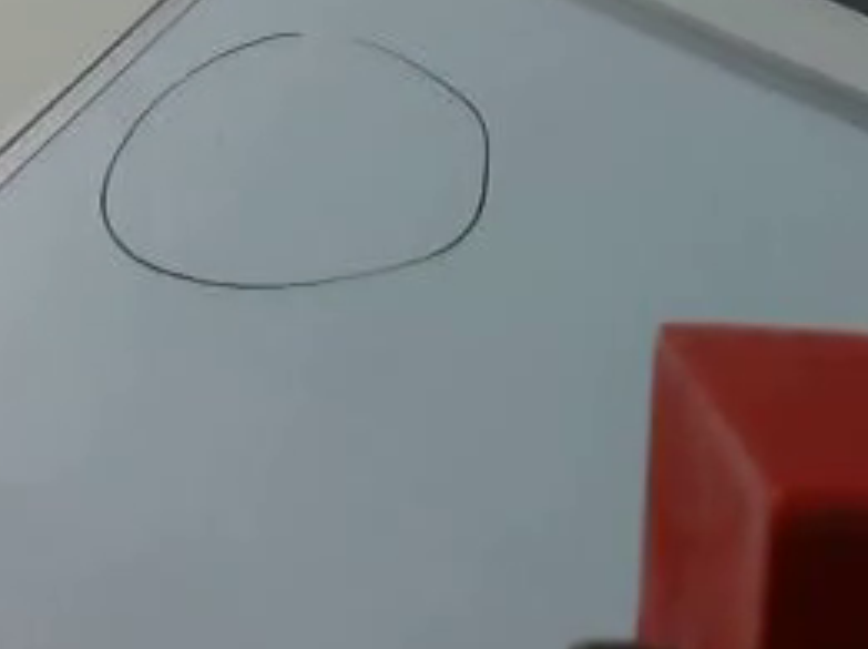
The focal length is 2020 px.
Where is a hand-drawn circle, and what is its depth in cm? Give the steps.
Pixel: (314, 158)
Edge pixels: (111, 161), (487, 161)
Size in pixels = 487 - 111 = 376 px
True size ≈ 13.2 cm
Distance from the camera = focal length * true size / size in pixels = 2020 * 13.2 / 376 = 70.9 cm
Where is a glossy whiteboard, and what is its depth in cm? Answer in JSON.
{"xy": [141, 590], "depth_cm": 59.6}
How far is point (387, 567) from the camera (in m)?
0.60
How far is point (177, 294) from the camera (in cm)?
67.0
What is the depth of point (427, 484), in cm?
62.4
